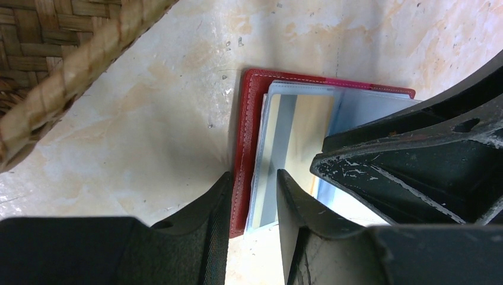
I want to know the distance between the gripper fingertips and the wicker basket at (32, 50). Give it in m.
0.112 m
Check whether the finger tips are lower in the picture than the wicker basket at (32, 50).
yes
